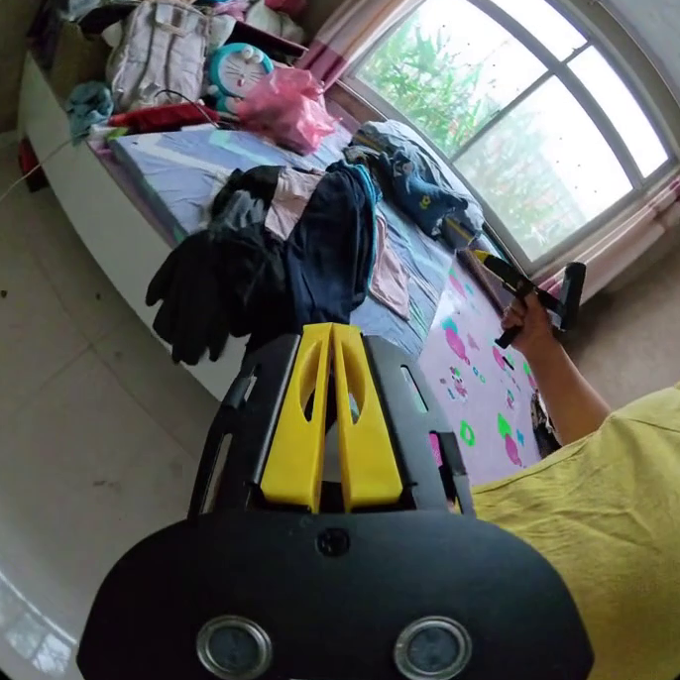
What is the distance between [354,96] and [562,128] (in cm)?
209.1

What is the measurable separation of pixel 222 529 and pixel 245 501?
1.1 centimetres

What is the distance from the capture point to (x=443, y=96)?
6.565 feet

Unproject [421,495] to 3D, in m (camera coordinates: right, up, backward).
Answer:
(0.020, -0.039, -0.062)

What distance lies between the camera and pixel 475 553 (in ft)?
0.14

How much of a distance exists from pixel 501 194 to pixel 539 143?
0.70m

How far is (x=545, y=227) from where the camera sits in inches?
93.27

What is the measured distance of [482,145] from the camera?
7.124 ft

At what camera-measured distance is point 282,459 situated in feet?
0.23

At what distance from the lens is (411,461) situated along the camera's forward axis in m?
0.07

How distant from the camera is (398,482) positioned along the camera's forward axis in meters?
0.07

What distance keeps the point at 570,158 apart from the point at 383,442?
333.6 cm

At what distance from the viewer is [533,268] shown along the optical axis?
266.3 cm

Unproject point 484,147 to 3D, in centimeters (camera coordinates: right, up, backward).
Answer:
(144.1, 192.2, -217.4)

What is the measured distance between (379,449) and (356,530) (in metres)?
0.03

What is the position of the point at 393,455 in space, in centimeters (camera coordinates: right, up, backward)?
(1.4, -3.2, -7.3)

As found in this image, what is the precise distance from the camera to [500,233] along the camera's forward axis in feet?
8.60
